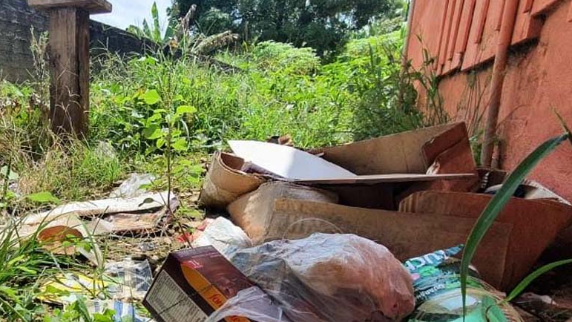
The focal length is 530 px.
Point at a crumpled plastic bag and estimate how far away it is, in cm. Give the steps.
Location: (333, 290)
Opposite edges: (231, 254), (406, 315)
Apparent size = √((406 - 231)² + (315 - 254)²) = 185 px
Physical size ≈ 19.5 cm
Depth = focal length · physical size / apparent size = 530 · 19.5 / 185 = 55.9 cm
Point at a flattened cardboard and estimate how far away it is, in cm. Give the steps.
Location: (369, 227)
Opposite edges: (228, 207), (507, 249)
Apparent size = √((507 - 228)² + (249 - 207)²) = 282 px
Physical size ≈ 42.5 cm
Depth = focal length · physical size / apparent size = 530 · 42.5 / 282 = 79.9 cm
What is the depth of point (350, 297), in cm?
55.3
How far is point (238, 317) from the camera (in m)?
0.546
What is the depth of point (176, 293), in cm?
58.6
